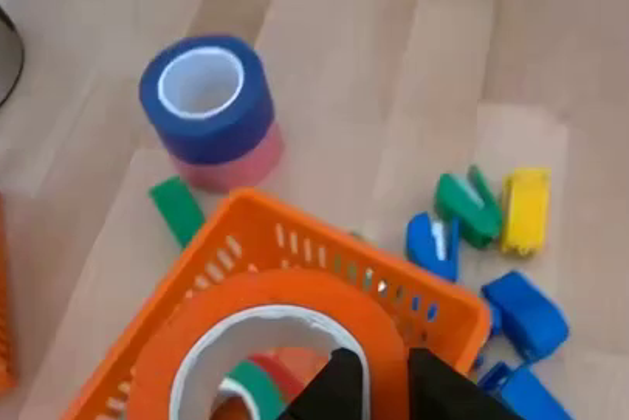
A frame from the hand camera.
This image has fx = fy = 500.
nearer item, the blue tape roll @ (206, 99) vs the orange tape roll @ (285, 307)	the orange tape roll
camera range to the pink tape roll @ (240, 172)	10 in
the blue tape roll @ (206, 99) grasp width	2 in
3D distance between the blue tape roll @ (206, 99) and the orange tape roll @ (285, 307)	6 in
